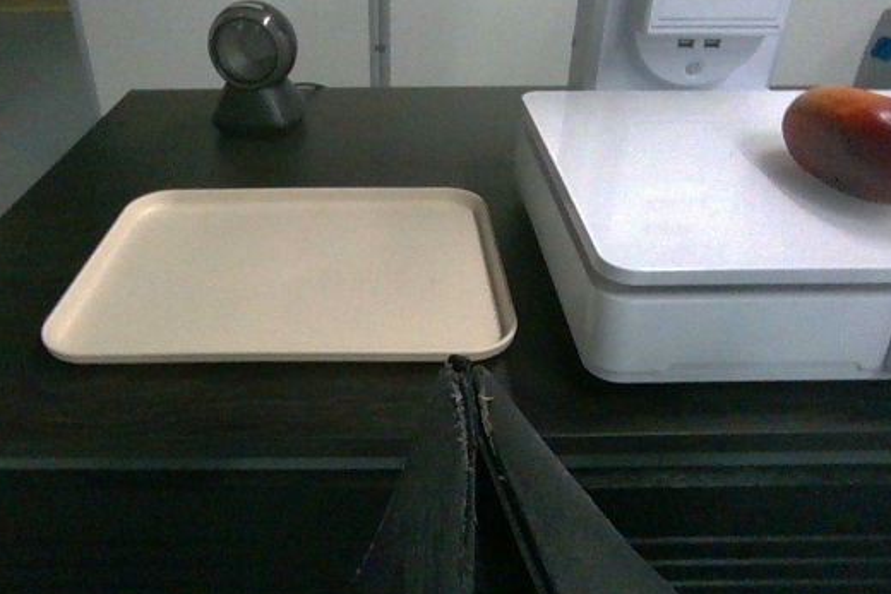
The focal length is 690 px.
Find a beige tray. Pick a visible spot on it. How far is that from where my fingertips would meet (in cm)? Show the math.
Where the fingertips would meet: pixel (462, 400), depth ≈ 10.0 cm
Beige tray: pixel (256, 273), depth ≈ 50.8 cm
Forward = object depth − fingertip depth = 50.8 − 10.0 = 40.8 cm
Right of the fingertips ≈ -11.7 cm
Down from the fingertips ≈ -0.2 cm
Total distance = √(forward² + right² + down²) = √(40.8² + (-11.7)² + (-0.2)²) = 42.4 cm
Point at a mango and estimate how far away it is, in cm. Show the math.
Pixel: (861, 141)
Edges: (847, 192), (875, 93)
Size in the image = √((875 − 847)² + (192 − 93)²) = 103 px
True size ≈ 6.0 cm
Depth = focal length × true size / size in the image = 690 × 6.0 / 103 = 40.2 cm
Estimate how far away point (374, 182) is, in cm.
63.9
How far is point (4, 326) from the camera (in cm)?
45.7
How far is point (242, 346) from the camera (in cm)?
43.5
